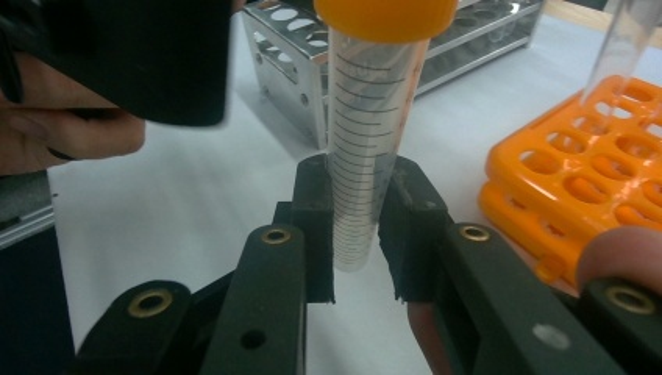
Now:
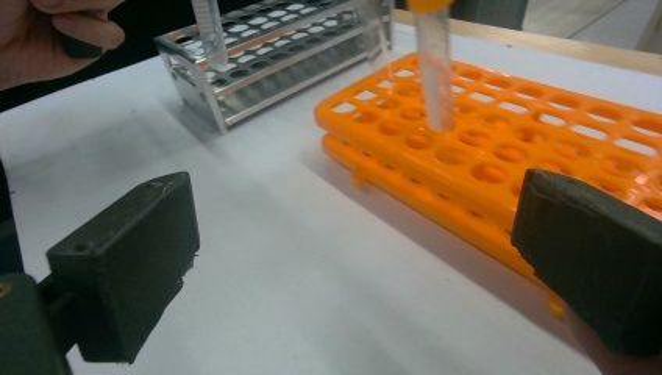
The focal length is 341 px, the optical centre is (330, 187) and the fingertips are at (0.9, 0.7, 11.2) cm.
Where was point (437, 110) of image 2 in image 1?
out of view
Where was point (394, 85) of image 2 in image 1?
[593, 124]
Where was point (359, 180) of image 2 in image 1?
[550, 275]
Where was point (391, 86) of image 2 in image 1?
[589, 126]
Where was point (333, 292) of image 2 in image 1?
out of view
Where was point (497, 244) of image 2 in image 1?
out of view
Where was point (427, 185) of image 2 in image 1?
out of view
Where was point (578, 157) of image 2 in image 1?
out of view
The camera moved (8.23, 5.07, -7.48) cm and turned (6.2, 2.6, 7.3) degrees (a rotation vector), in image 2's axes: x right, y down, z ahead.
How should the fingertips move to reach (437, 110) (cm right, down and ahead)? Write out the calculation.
In image 1: out of view, so can't triangulate
Depth ≈ 20.0 cm
Right of the camera = (x - centre x) * depth / focal length = (437 - 330) * 20.0 / 341 = 6.3 cm
Down from the camera = (y - centre y) * depth / focal length = (110 - 187) * 20.0 / 341 = -4.5 cm
From the fingertips = (right, down, depth) - fingertips = (6.3, -4.5, 20.0) - (0.9, 0.7, 11.2) = (5.4, -5.2, 8.8) cm
Is that point where the fingertips would close? no
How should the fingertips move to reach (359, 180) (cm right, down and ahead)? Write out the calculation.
In image 1: (550, 275)
Lens distortion: small
Without the rotation = (550, 275) rotated by (-6.2, -2.6, -7.3) degrees = (546, 284)
Parallax in x = 546 - 359 = 187 px
Pixels from centre = 546 - 330 = 216 px
Depth = (focal length * move right - pixels from centre * move ahead) / parallax = (341 * 8.23 - 216 * (-7.48)) / 187 = (2806.43 - (-1615.68)) / 187 = 4422.11 / 187 = 23.6 cm
Right of the camera = (x - centre x) * depth / focal length = (359 - 330) * 23.6 / 341 = 2.0 cm
Down from the camera = (y - centre y) * depth / focal length = (180 - 187) * 23.6 / 341 = -0.5 cm
From the fingertips = (right, down, depth) - fingertips = (2.0, -0.5, 23.6) - (0.9, 0.7, 11.2) = (1.1, -1.2, 12.4) cm
Is that point where the fingertips would close? no
